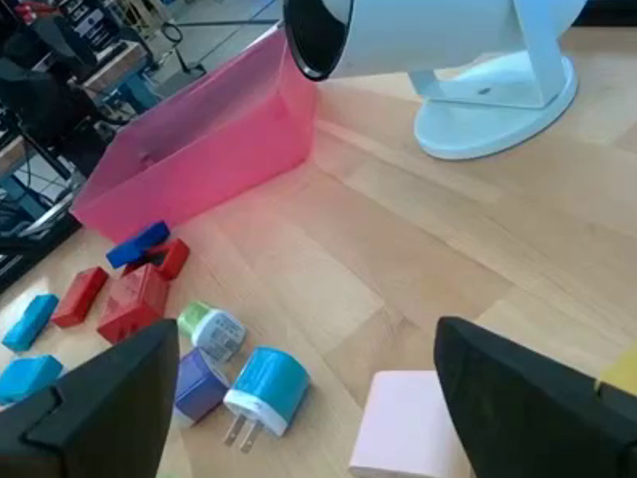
Q1. If this photo were rotated 90 degrees counterclockwise, would the blue charger at column 263, row 396 be below or above the pink plug block at column 406, row 454?
A1. below

Q2. If the gripper closed right now aiming at the pink plug block at column 406, row 454, on which side of the gripper, from the camera's view, would the pink plug block at column 406, row 454 be left behind, right or left?
A2. right

